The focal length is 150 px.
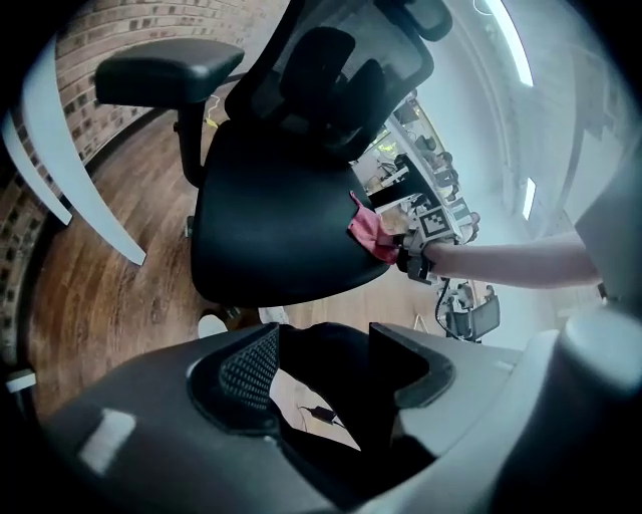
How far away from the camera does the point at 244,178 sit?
24.2 centimetres

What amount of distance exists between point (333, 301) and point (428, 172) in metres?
1.173

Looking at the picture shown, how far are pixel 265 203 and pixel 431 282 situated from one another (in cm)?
37.3

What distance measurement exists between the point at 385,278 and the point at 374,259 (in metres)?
1.111

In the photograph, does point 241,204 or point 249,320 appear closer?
point 241,204

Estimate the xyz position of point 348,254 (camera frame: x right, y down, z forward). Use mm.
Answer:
(60, 4, 348)

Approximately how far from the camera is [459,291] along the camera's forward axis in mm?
2330

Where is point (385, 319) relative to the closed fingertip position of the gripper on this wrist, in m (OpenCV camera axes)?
(0.531, 0.524, 1.071)

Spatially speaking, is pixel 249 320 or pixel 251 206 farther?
pixel 249 320

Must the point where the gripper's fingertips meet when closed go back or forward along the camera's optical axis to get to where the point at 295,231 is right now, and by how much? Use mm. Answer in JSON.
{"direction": "forward", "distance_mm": 170}

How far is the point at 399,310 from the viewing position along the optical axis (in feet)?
4.465

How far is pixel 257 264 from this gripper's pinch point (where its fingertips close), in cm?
15.4

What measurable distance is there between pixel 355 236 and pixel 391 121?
0.826 meters

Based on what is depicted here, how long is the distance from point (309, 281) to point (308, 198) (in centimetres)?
18.5

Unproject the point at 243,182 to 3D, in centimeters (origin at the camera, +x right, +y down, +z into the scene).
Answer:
(-14.2, -12.6, 23.8)

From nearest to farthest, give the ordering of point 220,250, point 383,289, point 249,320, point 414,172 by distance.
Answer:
point 220,250
point 414,172
point 249,320
point 383,289

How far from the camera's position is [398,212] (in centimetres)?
228.6

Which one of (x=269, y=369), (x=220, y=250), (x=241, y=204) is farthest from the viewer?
(x=241, y=204)

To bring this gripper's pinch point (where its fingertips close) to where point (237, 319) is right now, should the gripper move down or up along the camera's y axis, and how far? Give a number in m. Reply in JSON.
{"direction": "down", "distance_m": 0.231}

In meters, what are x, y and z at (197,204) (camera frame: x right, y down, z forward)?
(-0.183, -0.071, 0.177)

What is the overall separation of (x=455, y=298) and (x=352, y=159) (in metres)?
3.231

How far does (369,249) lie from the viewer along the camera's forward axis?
1.291 ft

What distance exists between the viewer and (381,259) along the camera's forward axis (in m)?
0.403

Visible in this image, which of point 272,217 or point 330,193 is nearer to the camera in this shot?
point 272,217

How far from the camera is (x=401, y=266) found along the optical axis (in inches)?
13.66

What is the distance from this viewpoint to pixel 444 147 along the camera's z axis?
2.240 m

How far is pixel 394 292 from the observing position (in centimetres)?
140.7
